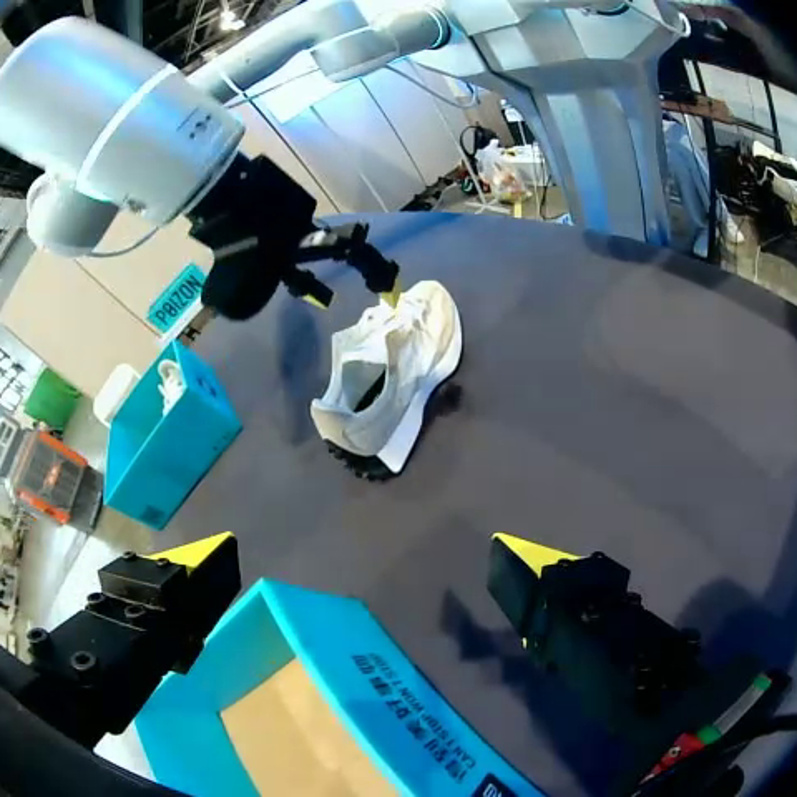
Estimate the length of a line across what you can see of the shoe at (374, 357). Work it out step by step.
Physical size: about 13.6 cm
Opposite edges: (334, 336), (434, 389)
Size in the image = sqrt((434 - 334)^2 + (389 - 336)^2) = 113 px
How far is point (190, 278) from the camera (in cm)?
168.6
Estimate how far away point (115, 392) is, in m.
1.969
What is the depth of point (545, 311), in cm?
41.7
